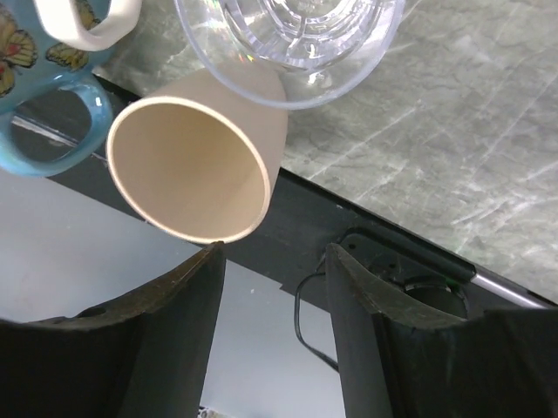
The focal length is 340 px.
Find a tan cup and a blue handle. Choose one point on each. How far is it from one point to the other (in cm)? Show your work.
Tan cup: at (194, 150), depth ≈ 20.2 cm
Blue handle: at (14, 161), depth ≈ 17.9 cm
Offset across the image ≈ 9.1 cm
Depth offset = 20.2 - 17.9 = 2.3 cm
Total distance = √(offset across the image² + depth offset²) = √(9.1² + 2.3²) = 9.4 cm
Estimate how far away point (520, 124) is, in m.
0.215
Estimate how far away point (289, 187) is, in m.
0.276
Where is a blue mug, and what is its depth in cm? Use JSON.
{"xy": [39, 64], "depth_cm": 17.0}
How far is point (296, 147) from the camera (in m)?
0.256
